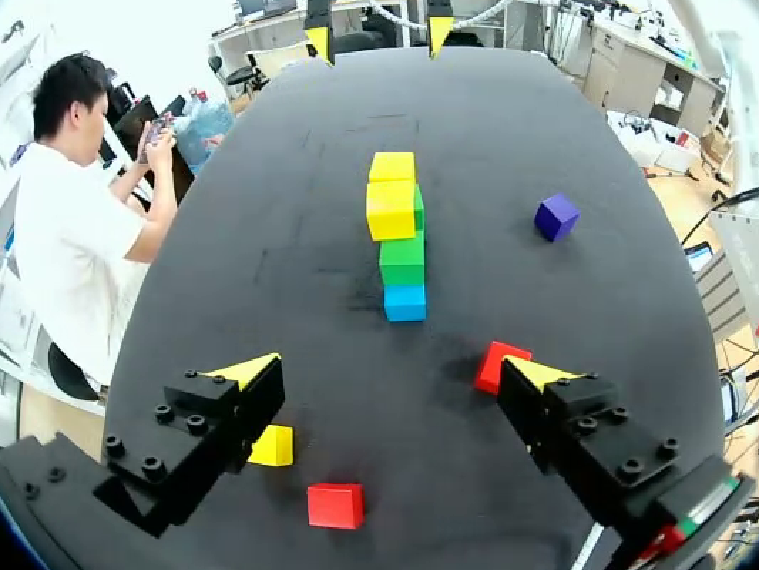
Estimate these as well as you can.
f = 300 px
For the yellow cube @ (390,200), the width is 3.0 cm.
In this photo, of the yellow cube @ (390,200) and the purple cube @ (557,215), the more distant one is the purple cube.
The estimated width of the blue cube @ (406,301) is 2.9 cm.
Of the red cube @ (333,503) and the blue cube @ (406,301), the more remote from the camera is the blue cube.
